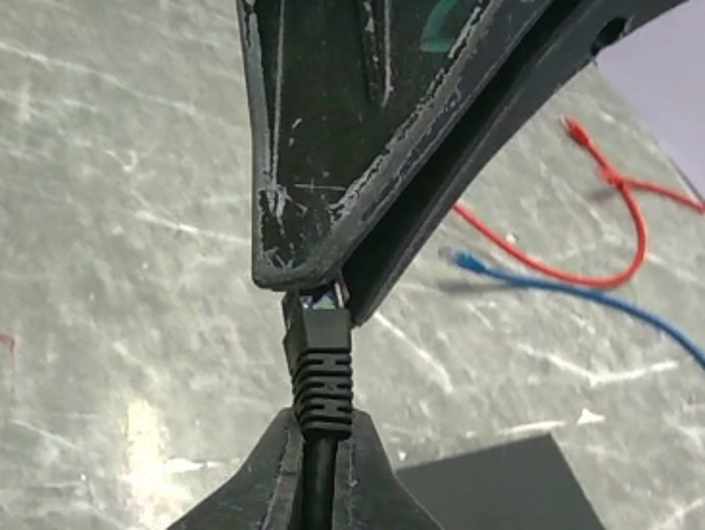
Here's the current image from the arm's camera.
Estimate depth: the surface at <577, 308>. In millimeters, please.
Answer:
approx. 625 millimeters
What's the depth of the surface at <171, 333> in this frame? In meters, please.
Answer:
approx. 0.476 meters
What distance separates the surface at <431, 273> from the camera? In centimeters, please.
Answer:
approx. 59.4 centimeters
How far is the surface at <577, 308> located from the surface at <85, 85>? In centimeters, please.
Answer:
approx. 43.4 centimeters
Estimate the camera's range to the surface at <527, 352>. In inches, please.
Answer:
approx. 22.5 inches
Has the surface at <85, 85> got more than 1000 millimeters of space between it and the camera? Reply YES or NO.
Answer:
NO
